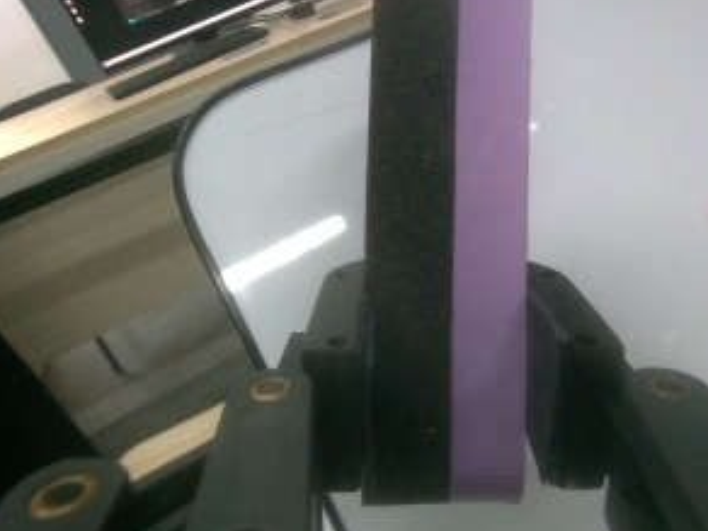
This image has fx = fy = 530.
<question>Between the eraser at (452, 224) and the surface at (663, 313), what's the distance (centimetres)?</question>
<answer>Around 12.2 cm.</answer>
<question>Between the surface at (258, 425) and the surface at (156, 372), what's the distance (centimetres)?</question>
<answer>Around 181.9 cm.</answer>
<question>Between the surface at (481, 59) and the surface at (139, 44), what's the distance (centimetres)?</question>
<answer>Around 166.4 cm.</answer>
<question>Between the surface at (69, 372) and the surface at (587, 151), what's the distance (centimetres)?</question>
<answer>Around 204.6 cm.</answer>
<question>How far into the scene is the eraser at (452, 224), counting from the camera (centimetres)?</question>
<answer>The depth is 8.5 cm.</answer>
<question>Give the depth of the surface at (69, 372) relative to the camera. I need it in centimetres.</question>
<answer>About 187.4 cm.</answer>
